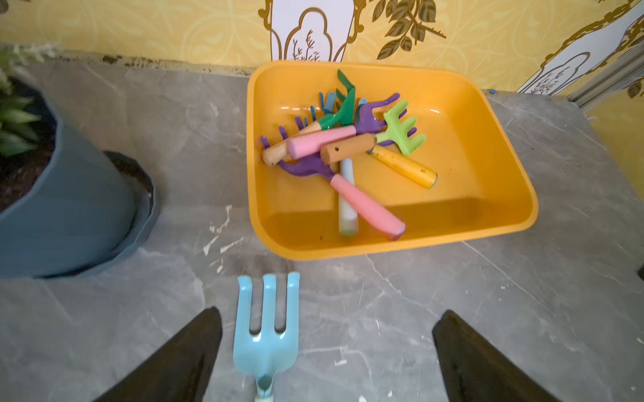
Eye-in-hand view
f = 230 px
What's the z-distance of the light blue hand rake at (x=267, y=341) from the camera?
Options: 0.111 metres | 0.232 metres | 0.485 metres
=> 0.232 metres
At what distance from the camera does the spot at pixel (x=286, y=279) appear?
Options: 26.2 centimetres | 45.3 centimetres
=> 26.2 centimetres
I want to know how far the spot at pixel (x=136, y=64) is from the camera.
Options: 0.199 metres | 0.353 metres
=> 0.353 metres
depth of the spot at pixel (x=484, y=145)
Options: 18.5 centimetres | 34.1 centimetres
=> 34.1 centimetres
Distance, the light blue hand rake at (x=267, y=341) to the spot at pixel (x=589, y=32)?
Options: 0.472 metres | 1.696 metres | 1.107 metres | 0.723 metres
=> 0.723 metres
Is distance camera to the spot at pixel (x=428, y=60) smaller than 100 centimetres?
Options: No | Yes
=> Yes
